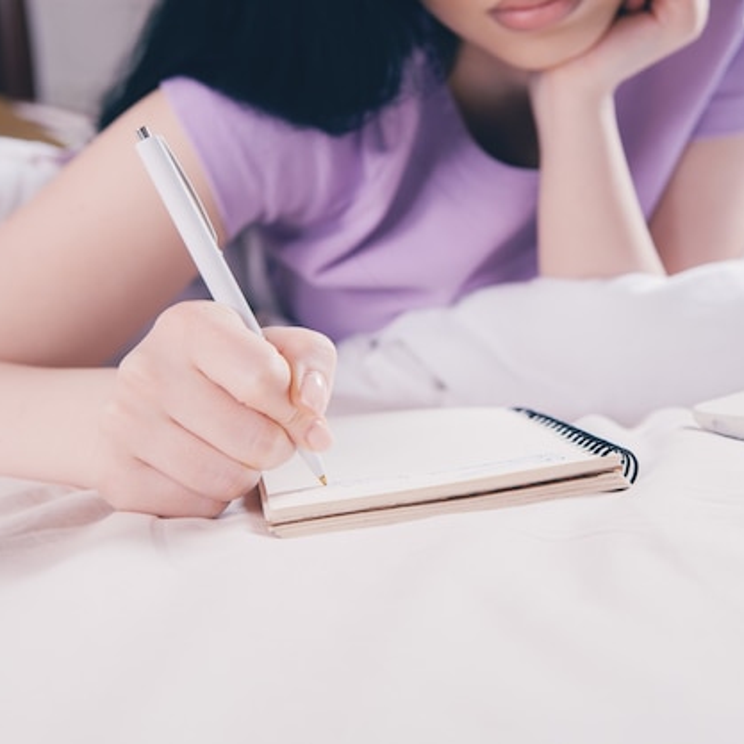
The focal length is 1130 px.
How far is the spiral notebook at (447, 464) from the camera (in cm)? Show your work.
Edge pixels: (260, 507), (633, 454)
Physical size ~ 17.8 cm
Size in the image = sqrt((633 - 260)**2 + (507 - 454)**2) = 377 px
Depth = focal length * physical size / size in the image = 1130 * 17.8 / 377 = 53.4 cm
